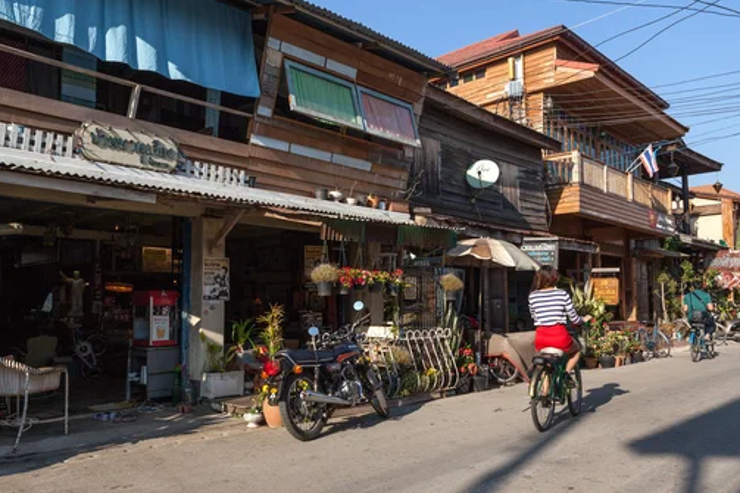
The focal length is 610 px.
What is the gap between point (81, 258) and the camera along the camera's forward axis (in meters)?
13.5

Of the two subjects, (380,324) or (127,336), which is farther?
(127,336)

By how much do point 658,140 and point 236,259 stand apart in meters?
18.8

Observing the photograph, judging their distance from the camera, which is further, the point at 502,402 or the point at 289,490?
the point at 502,402

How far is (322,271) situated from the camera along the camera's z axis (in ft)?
30.3

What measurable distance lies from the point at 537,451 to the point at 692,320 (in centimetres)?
1190

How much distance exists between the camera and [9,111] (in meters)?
7.12

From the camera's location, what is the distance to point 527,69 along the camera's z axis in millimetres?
19912

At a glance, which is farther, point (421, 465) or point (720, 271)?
point (720, 271)

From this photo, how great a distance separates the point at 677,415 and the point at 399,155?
708cm

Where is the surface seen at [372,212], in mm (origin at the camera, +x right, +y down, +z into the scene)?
(51, -640, 11530)

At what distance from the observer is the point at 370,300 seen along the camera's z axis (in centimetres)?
1218

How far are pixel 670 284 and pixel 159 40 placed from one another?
73.6ft

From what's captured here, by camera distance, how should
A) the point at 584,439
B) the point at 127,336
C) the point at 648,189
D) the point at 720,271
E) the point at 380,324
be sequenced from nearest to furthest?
the point at 584,439 < the point at 380,324 < the point at 127,336 < the point at 648,189 < the point at 720,271

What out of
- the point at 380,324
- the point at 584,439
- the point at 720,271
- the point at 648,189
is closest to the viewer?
the point at 584,439

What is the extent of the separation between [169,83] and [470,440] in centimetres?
783

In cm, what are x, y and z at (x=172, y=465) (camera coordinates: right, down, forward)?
(-195, 217, 590)

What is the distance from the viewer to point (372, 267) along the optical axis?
1170cm

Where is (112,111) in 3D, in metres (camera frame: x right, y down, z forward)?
(-4.28, -2.25, 9.98)

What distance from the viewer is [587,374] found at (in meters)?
13.4

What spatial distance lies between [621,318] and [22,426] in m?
21.1

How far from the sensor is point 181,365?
9298 mm

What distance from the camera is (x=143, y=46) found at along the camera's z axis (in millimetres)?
8188
